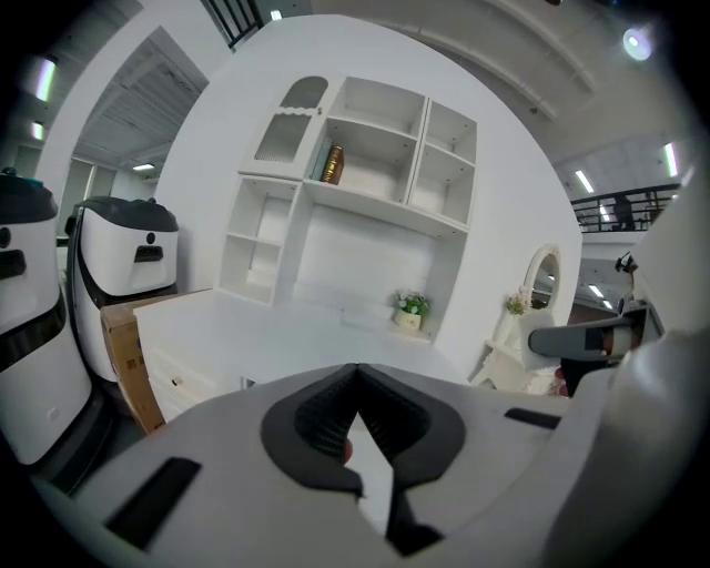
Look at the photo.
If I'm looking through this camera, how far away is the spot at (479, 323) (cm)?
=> Approximately 91.8 cm
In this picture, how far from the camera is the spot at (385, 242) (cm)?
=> Approximately 83.4 cm
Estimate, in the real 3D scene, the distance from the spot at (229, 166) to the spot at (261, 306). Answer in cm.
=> Approximately 88.0 cm
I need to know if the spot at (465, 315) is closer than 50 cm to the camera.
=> No
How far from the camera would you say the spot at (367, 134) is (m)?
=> Approximately 0.582 m
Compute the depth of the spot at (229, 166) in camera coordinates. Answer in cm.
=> Approximately 73.0 cm
